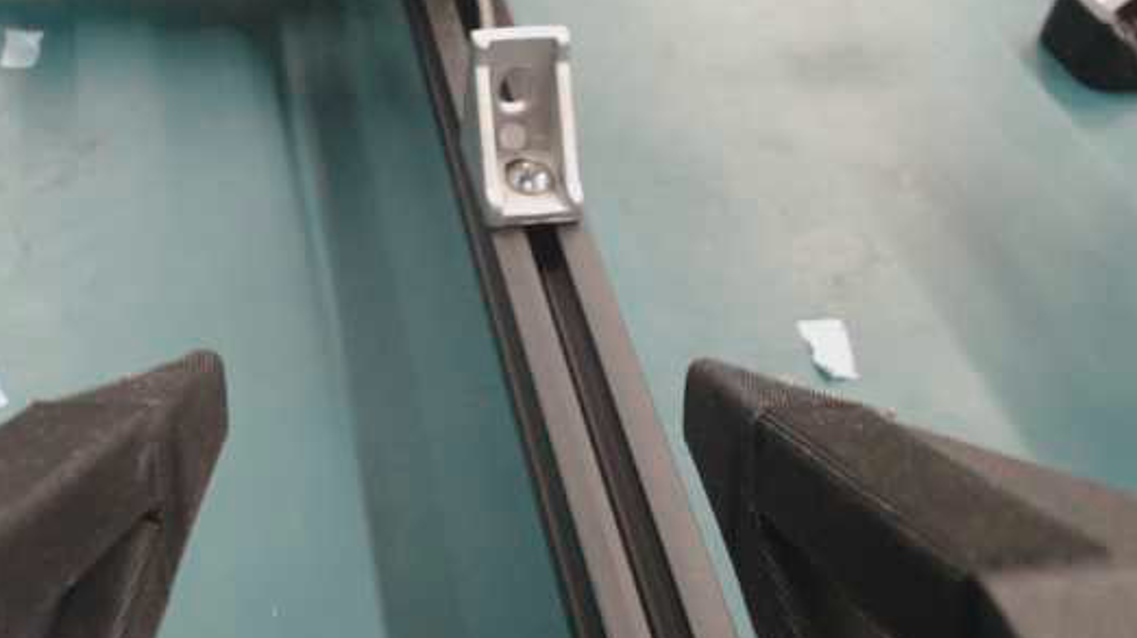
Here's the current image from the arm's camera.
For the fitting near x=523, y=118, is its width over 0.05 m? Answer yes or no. No.
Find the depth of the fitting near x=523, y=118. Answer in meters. About 0.260 m.
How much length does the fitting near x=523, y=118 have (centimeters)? About 3.6 cm.
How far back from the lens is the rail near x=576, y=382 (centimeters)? About 22.9 cm.
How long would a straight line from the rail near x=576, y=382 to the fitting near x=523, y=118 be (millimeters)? About 58 mm.
